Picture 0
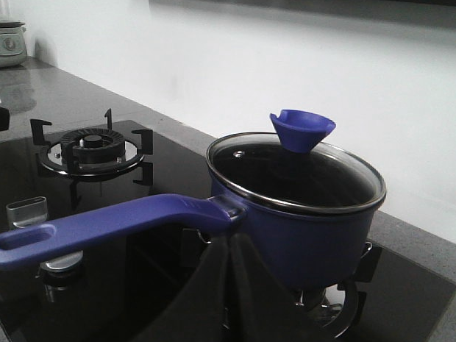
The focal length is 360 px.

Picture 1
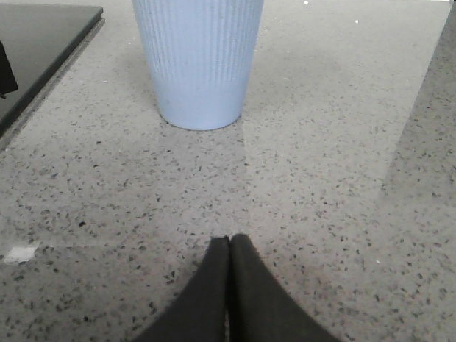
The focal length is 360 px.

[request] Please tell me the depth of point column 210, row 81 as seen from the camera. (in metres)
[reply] 0.199
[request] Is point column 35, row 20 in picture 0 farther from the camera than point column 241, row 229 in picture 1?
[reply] Yes
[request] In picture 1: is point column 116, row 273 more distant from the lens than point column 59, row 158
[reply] No
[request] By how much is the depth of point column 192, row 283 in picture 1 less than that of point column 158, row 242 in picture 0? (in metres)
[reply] 0.387
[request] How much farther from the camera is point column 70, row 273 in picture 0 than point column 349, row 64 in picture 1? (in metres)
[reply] 0.070
